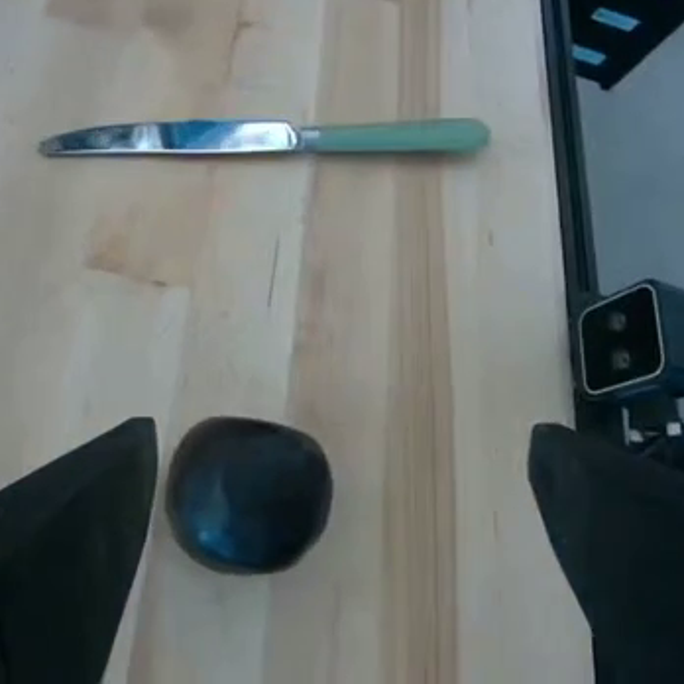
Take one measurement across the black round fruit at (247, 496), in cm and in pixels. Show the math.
Real size ≈ 4.8 cm
Endpoints: (235, 572), (260, 421)
Apparent size = √((260 − 235)² + (572 − 421)²) = 153 px
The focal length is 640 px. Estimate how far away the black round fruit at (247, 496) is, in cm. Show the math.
Distance = focal length × real size ÷ apparent size = 640 × 4.8 ÷ 153 = 20.1 cm
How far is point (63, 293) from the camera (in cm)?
25.0
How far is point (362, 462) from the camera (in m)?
0.262
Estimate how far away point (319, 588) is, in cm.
24.0
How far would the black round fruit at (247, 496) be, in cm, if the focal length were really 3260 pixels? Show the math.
Distance = focal length × real size ÷ apparent size = 3260 × 4.8 ÷ 153 = 102.3 cm
